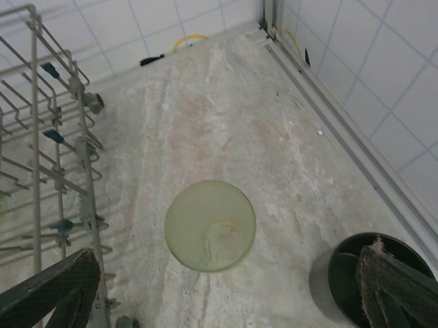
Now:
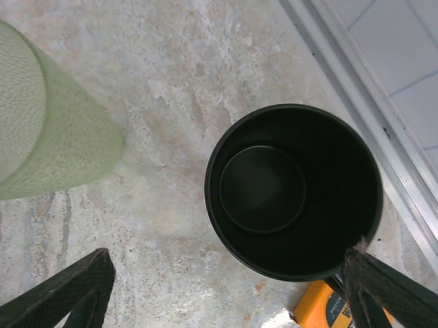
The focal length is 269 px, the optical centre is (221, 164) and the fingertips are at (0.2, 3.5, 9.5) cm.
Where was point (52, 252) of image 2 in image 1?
[194, 317]
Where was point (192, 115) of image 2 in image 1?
[294, 228]
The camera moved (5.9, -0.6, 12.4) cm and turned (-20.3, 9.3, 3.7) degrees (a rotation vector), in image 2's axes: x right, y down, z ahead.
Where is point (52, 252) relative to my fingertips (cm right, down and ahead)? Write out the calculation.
In image 1: (194, 317)
Lens distortion: small
With the camera's turn undone = (194, 317) rotated by (20.3, -9.3, -3.7) degrees = (161, 213)
Disparity in x = 161 - 52 = 109 px
Pixels from centre = 161 - 221 = -60 px
Depth = (focal length · move right - pixels from centre · move ahead) / disparity = (269 · 5.9 - (-60) · 12.4) / 109 = (1587.1 - (-744)) / 109 = 2331.1 / 109 = 21.4 cm
Right of the camera ≈ -13.7 cm
Down from the camera ≈ 7.1 cm
From the fingertips = (right, down, depth) - fingertips = (-13.7, 7.1, 21.4) - (0.2, 3.5, 9.5) = (-13.9, 3.6, 11.9) cm
Would the fingertips close on that exact spot? no
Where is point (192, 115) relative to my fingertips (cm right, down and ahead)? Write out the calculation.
In image 1: (294, 228)
Lens distortion: small
With the camera's turn undone = (294, 228) rotated by (20.3, -9.3, -3.7) degrees = (248, 128)
Disparity in x = 248 - 192 = 56 px
Pixels from centre = 248 - 221 = 27 px
Depth = (focal length · move right - pixels from centre · move ahead) / disparity = (269 · 5.9 - 27 · 12.4) / 56 = (1587.1 - 334.8) / 56 = 1252.3 / 56 = 22.4 cm
Right of the camera = (x - centre x) · depth / focal length = (192 - 221) · 22.4 / 269 = -2.4 cm
Down from the camera = (y - centre y) · depth / focal length = (115 - 164) · 22.4 / 269 = -4.1 cm
From the fingertips = (right, down, depth) - fingertips = (-2.4, -4.1, 22.4) - (0.2, 3.5, 9.5) = (-2.6, -7.6, 12.9) cm
Would the fingertips close on that exact spot? no
